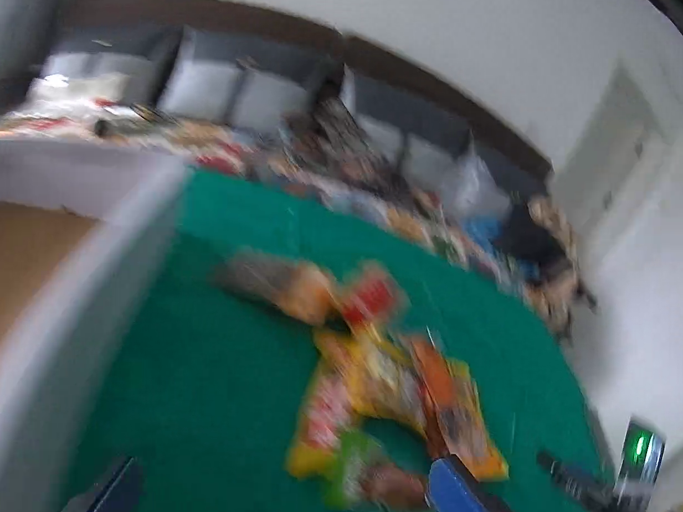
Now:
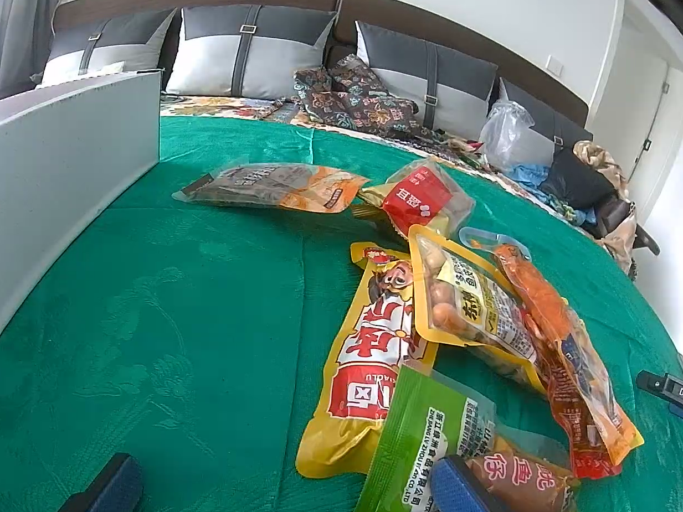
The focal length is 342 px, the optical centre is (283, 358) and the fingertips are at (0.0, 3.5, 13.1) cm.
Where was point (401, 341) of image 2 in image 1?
[343, 409]
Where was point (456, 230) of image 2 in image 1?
[388, 330]
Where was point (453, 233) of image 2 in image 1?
[386, 333]
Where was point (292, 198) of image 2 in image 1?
[281, 297]
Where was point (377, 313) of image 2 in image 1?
[331, 389]
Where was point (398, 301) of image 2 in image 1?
[343, 380]
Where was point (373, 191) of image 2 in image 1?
[336, 294]
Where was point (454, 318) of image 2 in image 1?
[374, 399]
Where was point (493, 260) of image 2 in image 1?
[409, 356]
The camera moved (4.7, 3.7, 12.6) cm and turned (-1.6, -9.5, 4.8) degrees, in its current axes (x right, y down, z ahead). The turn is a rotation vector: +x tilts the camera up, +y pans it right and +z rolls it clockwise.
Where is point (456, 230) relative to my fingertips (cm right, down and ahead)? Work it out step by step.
In image 1: (388, 330)
Lens distortion: too large to triangulate
Depth by eye ≈ 20.3 cm
Right of the camera ≈ 11.9 cm
Down from the camera ≈ -8.9 cm
From the fingertips = (right, down, depth) - fingertips = (11.9, -8.9, 20.3) - (0.0, 3.5, 13.1) = (11.9, -12.4, 7.2) cm
Between the fingers? no
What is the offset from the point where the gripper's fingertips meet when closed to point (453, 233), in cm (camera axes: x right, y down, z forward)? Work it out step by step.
In image 1: (386, 333)
Lens distortion: too large to triangulate
Depth by eye ≈ 20.1 cm
Right of the camera ≈ 11.5 cm
Down from the camera ≈ -8.5 cm
From the fingertips = (right, down, depth) - fingertips = (11.5, -8.5, 20.1) - (0.0, 3.5, 13.1) = (11.5, -12.0, 7.0) cm
Between the fingers? no
